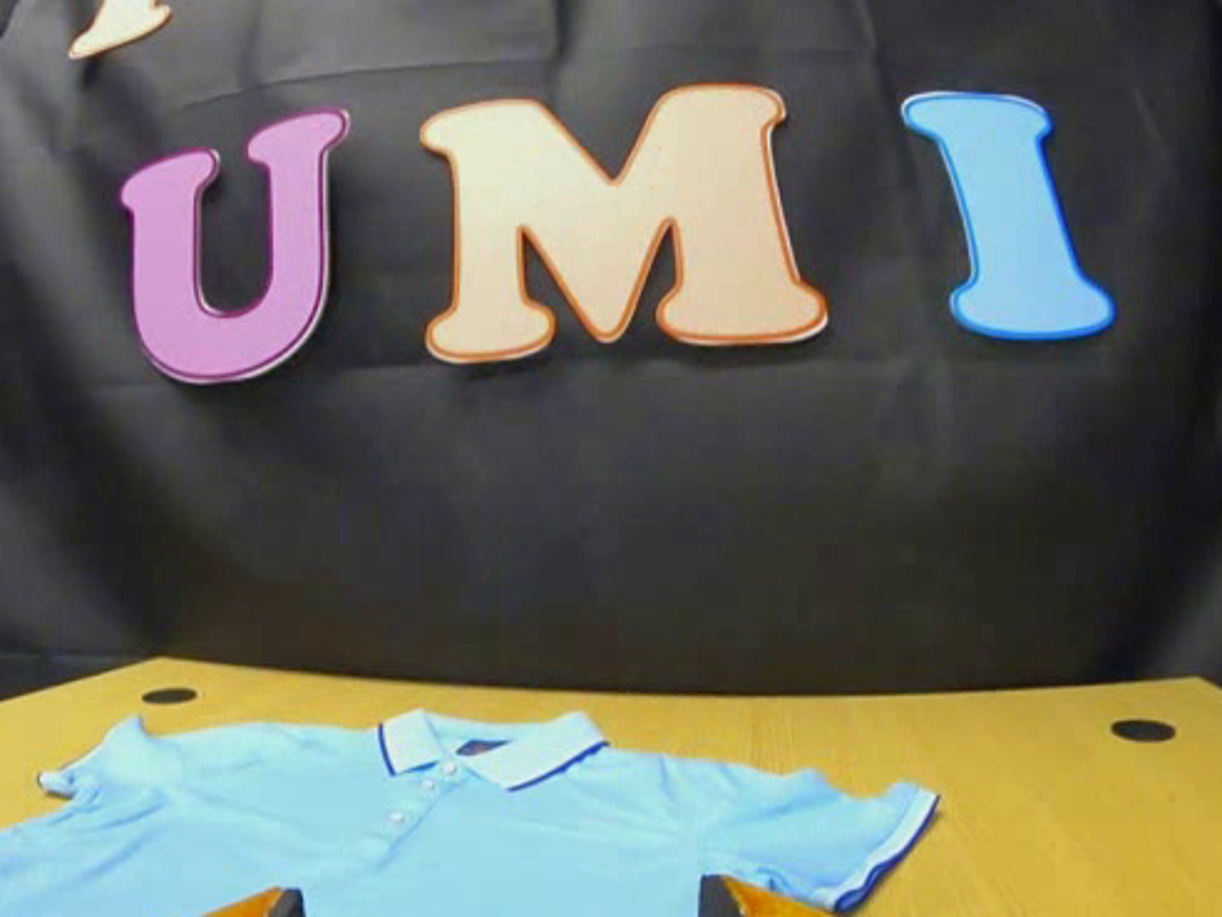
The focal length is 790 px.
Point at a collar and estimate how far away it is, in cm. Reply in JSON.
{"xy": [537, 751], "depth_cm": 52.9}
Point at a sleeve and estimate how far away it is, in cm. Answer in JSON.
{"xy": [803, 838], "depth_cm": 37.4}
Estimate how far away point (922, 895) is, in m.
0.300
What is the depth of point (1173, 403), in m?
0.529
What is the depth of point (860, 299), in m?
0.617
